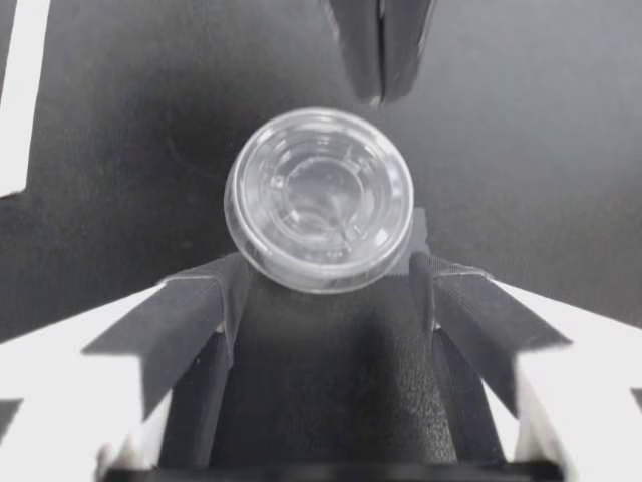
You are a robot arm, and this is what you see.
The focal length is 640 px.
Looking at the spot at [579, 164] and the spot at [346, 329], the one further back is the spot at [579, 164].
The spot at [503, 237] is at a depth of 0.171 metres.
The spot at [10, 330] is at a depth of 0.140 metres.
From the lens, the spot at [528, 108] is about 0.190 metres away.
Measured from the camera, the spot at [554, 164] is 0.183 metres away.
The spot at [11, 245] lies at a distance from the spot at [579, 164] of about 0.151 metres.
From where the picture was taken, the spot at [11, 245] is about 0.148 metres away.
